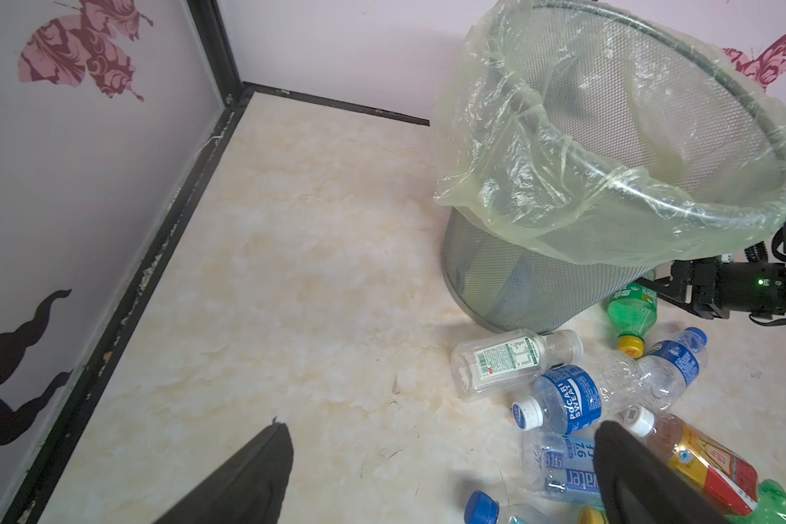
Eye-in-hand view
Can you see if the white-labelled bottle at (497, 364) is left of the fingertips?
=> no
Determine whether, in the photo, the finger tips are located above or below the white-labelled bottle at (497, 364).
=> below
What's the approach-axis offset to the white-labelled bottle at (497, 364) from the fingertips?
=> 0.21 metres
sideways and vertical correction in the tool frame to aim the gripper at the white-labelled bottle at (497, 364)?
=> right 0.07 metres and down 0.17 metres
